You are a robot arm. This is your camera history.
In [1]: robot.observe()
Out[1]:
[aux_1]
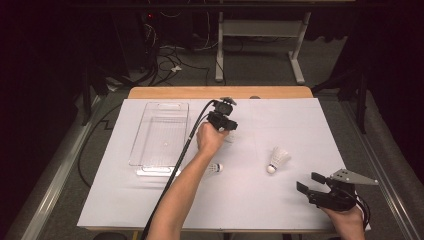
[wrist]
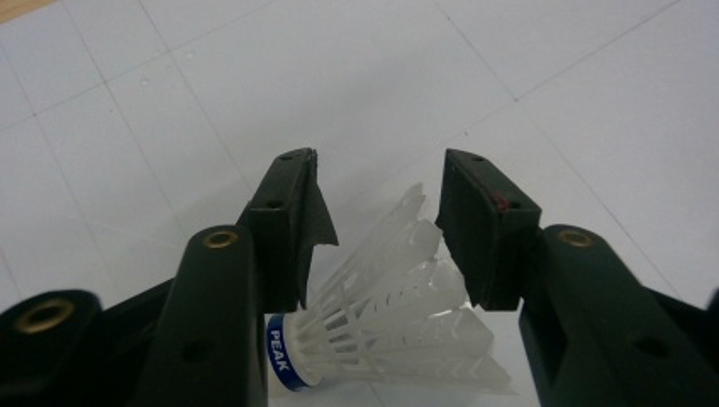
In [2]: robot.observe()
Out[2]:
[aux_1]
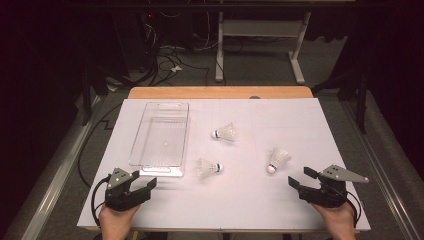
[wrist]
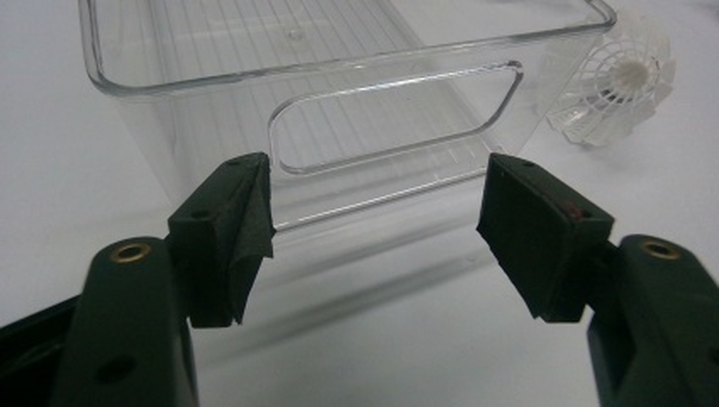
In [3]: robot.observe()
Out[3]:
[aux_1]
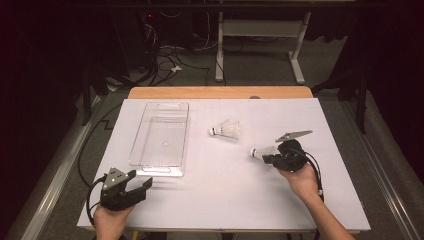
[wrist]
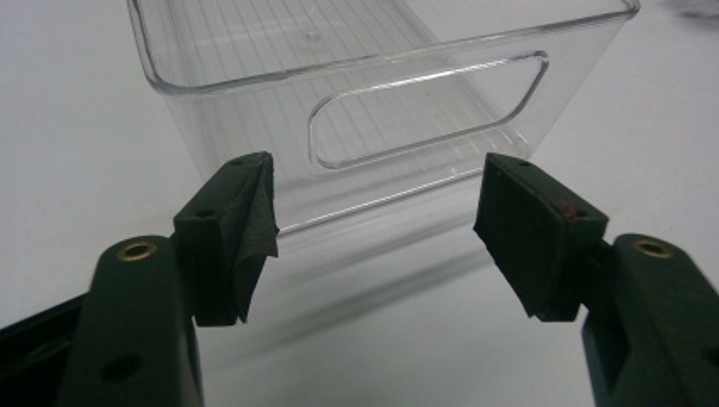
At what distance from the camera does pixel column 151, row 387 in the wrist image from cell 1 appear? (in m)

0.047 m

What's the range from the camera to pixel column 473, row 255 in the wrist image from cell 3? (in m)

0.159 m

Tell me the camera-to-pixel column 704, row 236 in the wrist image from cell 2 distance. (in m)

0.180 m

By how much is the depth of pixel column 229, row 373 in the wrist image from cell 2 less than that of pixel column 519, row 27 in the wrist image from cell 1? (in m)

0.054 m

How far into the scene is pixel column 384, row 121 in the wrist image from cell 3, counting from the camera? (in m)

0.196 m

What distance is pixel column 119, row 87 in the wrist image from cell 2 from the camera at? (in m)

0.078 m

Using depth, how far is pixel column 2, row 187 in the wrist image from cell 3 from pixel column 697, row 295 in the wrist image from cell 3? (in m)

0.231 m

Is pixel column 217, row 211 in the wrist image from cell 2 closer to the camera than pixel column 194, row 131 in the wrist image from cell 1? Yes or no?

yes

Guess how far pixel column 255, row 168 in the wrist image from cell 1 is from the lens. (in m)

0.153 m

